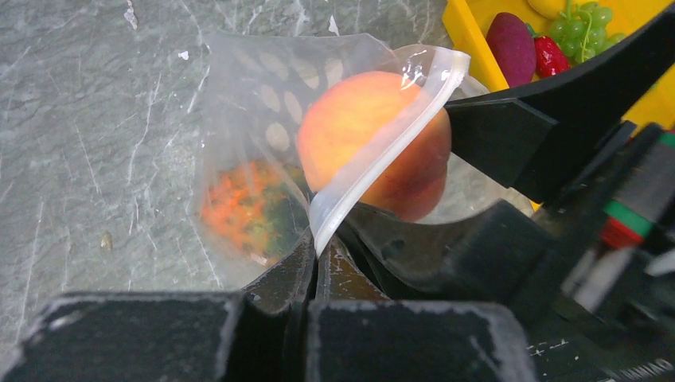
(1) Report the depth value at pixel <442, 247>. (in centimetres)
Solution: Looks like 8 centimetres.
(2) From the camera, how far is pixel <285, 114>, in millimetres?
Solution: 394 millimetres.
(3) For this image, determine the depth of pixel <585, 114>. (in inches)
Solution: I'd say 5 inches.
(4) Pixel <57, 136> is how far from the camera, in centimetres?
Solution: It's about 38 centimetres away.
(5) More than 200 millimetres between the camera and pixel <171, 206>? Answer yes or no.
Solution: Yes.
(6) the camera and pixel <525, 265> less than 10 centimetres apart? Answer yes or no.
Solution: Yes.
